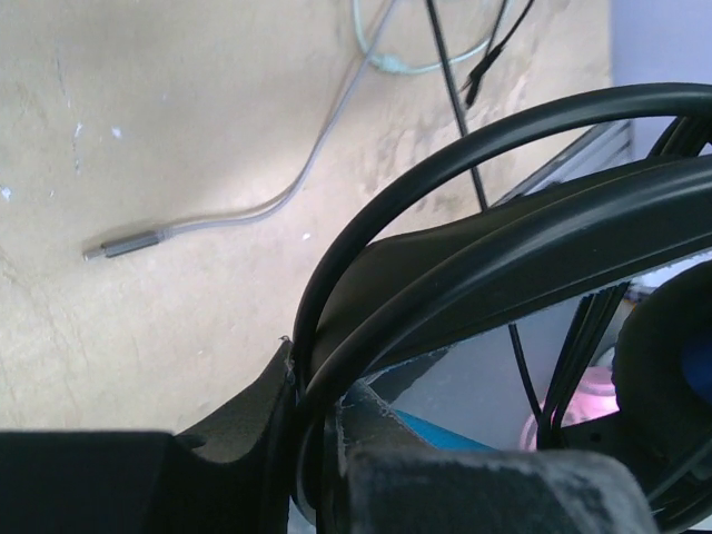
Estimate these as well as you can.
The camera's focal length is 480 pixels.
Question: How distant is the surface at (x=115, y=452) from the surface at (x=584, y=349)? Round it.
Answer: Somewhere around 7 in.

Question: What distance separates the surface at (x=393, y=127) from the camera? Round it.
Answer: It's about 17 in away.

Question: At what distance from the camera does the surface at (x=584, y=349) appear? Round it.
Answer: The depth is 7 in.

